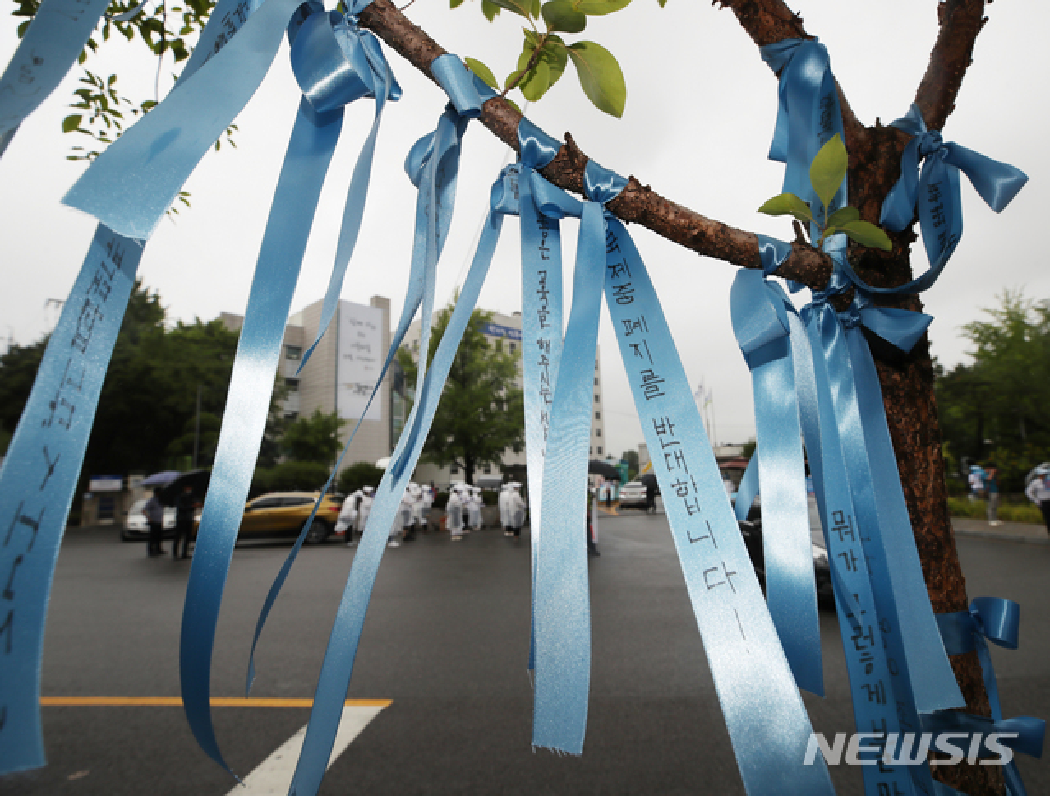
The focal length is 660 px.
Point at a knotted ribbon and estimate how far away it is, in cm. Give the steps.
Position in the image: (571, 482)
Edge pixels: (556, 749), (590, 166)
Span in the image = √((590 - 556)² + (749 - 166)²) = 584 px
Physical span ≈ 40.5 cm
Distance from the camera = focal length · physical span / span in the image = 660 · 40.5 / 584 = 45.8 cm
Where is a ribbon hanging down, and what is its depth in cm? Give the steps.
Position in the image: (428, 249)
Edge pixels: (250, 688), (472, 81)
Span in the image = √((472 - 250)² + (688 - 81)²) = 646 px
Physical span ≈ 50.8 cm
Distance from the camera = focal length · physical span / span in the image = 660 · 50.8 / 646 = 51.9 cm
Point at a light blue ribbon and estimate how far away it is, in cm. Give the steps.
Position in the image: (260, 362)
Edge pixels: (201, 744), (326, 13)
Span in the image = √((326 - 201)² + (744 - 13)²) = 742 px
Physical span ≈ 49.8 cm
Distance from the camera = focal length · physical span / span in the image = 660 · 49.8 / 742 = 44.3 cm
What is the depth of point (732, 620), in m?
0.44
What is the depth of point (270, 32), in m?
0.46
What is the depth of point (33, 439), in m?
0.40
